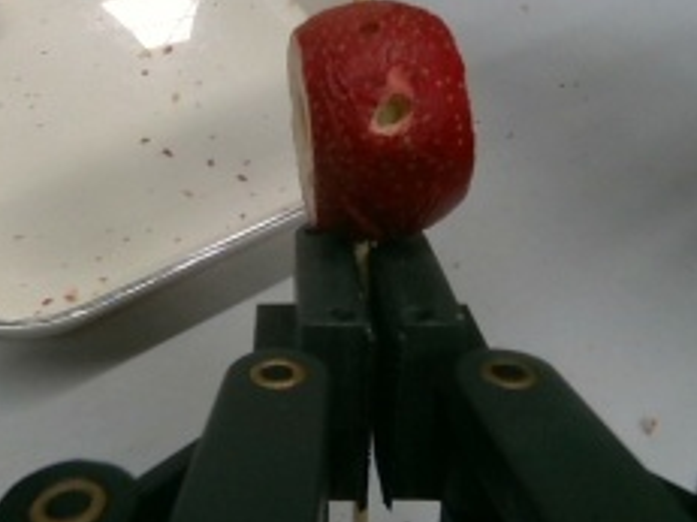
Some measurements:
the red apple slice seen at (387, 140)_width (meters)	0.02
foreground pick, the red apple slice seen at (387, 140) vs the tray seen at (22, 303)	red apple slice
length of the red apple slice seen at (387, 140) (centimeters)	3
